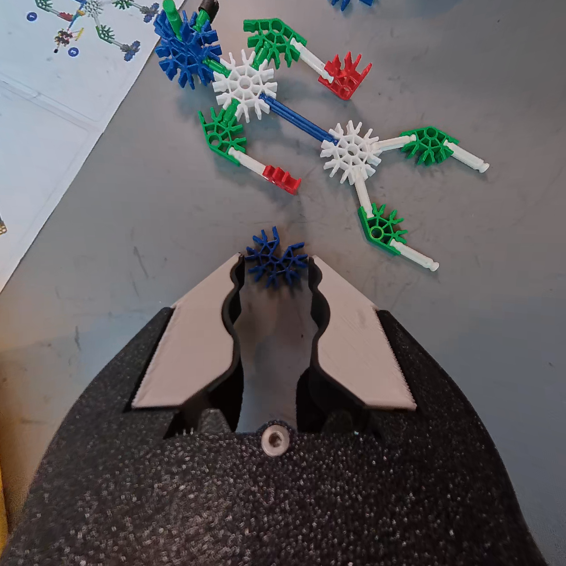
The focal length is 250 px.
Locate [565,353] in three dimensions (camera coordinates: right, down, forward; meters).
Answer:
(0.176, 0.044, 0.155)

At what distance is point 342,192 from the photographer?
0.529 ft

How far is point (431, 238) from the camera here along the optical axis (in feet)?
0.525

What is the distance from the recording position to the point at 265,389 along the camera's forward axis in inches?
5.79

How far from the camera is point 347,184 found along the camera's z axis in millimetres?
162

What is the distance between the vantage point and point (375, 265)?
0.516 feet

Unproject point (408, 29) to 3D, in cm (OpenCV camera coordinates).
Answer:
(8.8, -17.8, 17.4)

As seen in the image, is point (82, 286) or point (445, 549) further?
point (82, 286)

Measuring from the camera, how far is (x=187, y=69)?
0.472 ft

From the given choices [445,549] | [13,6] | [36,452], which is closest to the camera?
[445,549]

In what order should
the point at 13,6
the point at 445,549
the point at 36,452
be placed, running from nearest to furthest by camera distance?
the point at 445,549 < the point at 36,452 < the point at 13,6

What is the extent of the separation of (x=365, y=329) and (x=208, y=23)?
189 millimetres

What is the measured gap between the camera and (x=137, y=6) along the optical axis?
0.550 feet

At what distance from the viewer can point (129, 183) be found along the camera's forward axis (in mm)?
156

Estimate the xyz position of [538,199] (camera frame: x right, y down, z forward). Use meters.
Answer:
(0.169, -0.055, 0.165)

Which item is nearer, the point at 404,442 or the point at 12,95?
the point at 404,442

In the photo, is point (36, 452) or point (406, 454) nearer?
point (406, 454)

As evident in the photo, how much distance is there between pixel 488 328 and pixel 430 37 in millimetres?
202

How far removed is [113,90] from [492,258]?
0.271 metres

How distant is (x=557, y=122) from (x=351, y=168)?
0.495 ft

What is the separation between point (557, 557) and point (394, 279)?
18.3 cm

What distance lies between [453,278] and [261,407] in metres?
0.145

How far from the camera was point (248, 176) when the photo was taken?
160mm
